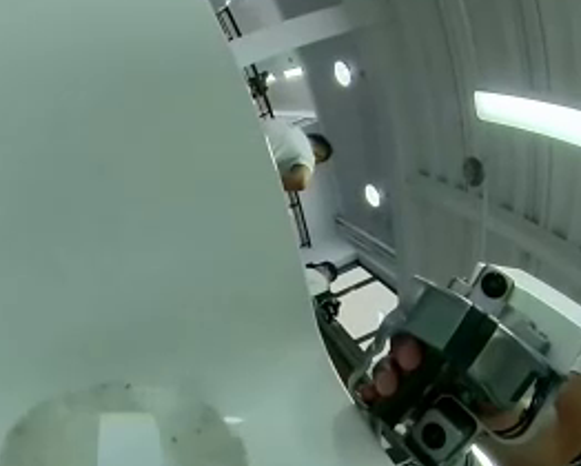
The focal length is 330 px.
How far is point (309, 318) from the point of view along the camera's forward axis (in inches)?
9.76

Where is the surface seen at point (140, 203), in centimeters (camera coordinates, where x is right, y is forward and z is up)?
(-7.2, 16.5, 1.8)

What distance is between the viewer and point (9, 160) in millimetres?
121

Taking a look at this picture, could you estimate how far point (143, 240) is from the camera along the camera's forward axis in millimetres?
167

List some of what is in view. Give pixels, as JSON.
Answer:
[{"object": "cloth", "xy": [129, 456]}]

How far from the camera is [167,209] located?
0.17 m

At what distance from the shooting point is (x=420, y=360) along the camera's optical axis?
0.637 ft

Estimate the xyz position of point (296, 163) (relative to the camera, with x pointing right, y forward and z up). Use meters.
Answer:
(0.039, 2.094, 0.393)

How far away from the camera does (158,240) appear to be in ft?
0.56

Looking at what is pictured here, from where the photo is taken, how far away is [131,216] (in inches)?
6.37

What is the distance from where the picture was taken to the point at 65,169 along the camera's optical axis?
0.455ft
